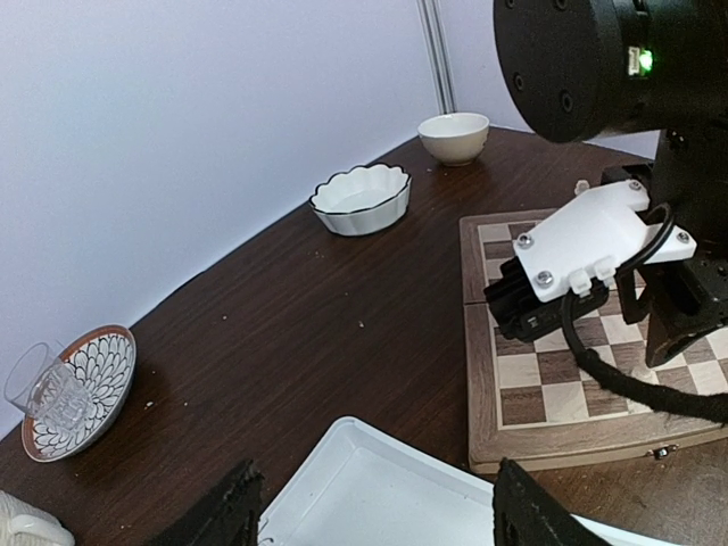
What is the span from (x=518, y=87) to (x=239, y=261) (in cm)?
49.5

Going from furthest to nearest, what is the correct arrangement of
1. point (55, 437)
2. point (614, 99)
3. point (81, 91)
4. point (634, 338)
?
point (81, 91) > point (55, 437) > point (634, 338) > point (614, 99)

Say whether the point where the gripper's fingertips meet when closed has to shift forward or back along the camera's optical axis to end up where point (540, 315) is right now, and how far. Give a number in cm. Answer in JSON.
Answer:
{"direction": "forward", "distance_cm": 5.7}

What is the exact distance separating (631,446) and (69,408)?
53.3 cm

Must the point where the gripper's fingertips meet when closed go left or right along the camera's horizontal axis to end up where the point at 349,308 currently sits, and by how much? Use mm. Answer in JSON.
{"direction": "left", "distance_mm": 27}

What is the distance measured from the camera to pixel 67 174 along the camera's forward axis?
0.38 meters

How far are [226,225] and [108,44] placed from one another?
33.4cm

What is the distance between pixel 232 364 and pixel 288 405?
9.4 cm

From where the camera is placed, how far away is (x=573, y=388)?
24.0 cm

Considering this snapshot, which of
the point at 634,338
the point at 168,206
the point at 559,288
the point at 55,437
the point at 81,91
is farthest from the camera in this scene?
the point at 168,206

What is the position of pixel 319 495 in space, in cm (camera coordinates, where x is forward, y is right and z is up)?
(24.3, -4.0, -15.0)

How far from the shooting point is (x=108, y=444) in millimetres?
324

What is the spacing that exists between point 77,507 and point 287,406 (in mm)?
265

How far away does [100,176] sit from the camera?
0.41 meters

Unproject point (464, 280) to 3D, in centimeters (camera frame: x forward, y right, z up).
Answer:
(35.0, 8.4, 0.4)

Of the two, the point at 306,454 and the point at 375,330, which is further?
the point at 375,330

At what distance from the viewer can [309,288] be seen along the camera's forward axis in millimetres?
441

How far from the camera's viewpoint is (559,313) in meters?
0.15

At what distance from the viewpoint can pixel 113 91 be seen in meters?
0.38

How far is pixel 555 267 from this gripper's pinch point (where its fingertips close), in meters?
0.10

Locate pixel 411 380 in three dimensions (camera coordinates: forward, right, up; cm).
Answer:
(31.4, 3.0, -8.0)

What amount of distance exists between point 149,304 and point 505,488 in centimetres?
57.3

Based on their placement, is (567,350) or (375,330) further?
(375,330)

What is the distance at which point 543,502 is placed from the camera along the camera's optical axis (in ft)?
0.22

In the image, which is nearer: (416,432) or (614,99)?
(614,99)

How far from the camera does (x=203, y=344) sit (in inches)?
16.22

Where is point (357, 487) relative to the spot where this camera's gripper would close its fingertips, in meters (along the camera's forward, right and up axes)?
(0.154, -0.013, -0.091)
